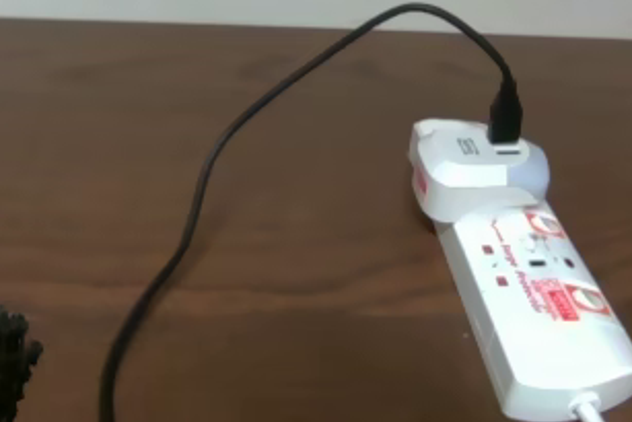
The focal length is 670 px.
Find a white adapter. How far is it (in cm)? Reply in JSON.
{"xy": [563, 361], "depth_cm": 27.6}
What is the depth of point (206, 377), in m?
0.287
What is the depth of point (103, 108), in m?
0.477
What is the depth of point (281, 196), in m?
0.403
